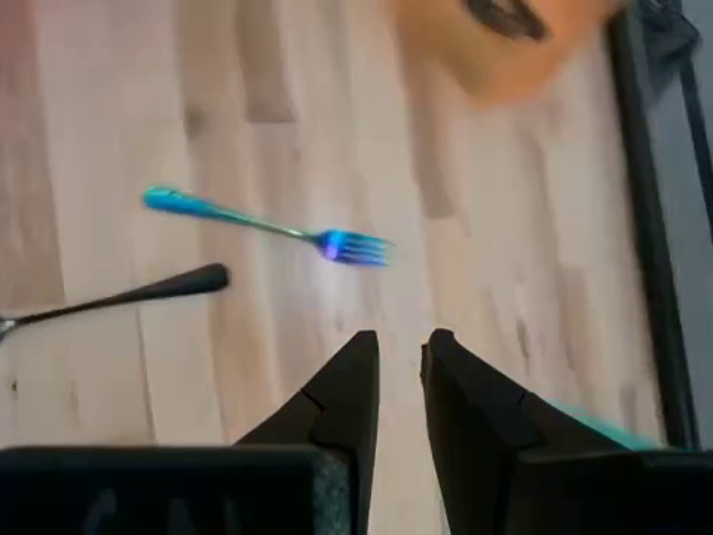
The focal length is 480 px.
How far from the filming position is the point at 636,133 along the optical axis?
1.516 feet

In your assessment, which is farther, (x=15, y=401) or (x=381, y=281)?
(x=381, y=281)

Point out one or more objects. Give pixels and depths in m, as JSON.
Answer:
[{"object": "blue fork", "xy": [263, 225], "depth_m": 0.355}]

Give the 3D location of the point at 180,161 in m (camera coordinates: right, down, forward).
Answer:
(-0.126, -0.076, 0.341)

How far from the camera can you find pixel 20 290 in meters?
0.303

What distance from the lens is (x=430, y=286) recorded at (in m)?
0.391

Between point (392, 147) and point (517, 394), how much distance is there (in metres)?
0.343

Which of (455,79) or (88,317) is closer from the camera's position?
(88,317)

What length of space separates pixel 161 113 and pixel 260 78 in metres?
0.079

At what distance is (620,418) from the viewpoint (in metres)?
0.434

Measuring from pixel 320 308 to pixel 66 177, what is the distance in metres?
0.196

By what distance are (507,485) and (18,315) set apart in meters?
0.336

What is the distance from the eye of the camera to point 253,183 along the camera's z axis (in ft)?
1.169

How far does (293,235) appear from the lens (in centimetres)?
36.1

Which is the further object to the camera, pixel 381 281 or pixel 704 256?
pixel 704 256

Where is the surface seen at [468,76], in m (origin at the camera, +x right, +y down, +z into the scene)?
(0.099, -0.169, 0.423)

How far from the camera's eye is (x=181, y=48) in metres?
0.350

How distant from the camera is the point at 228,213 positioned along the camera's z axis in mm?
348
